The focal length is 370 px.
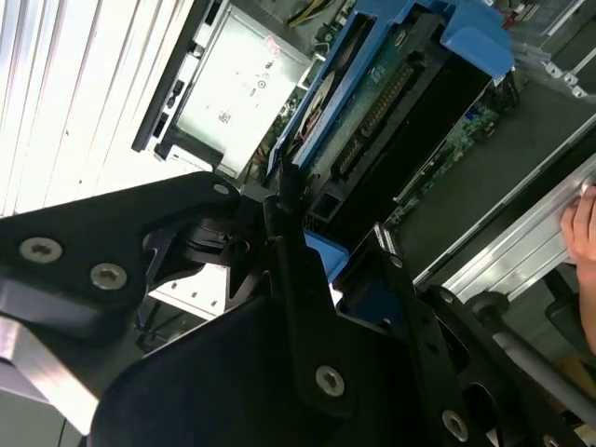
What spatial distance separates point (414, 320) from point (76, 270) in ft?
0.247

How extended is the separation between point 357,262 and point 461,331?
39 mm

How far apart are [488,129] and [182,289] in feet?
1.826

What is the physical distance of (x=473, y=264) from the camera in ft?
2.059

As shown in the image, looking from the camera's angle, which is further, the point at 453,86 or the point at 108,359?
the point at 453,86

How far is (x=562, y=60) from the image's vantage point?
0.425 m

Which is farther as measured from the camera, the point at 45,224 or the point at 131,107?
the point at 131,107

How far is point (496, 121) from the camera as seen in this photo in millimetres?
470

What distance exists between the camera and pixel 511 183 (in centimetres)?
37.0

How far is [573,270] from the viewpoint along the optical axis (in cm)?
93.6

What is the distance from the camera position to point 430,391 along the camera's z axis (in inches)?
2.88

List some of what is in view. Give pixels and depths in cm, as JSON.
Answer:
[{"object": "disk", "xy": [391, 93], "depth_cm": 10.8}]

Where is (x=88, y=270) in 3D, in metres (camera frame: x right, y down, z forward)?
(-0.038, 0.009, 0.066)

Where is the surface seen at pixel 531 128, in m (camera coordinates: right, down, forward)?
(0.254, -0.100, 0.395)

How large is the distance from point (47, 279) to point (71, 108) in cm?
54.6

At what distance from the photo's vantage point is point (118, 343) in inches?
2.65

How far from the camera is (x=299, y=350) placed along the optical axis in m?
0.067

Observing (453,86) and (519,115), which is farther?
(519,115)
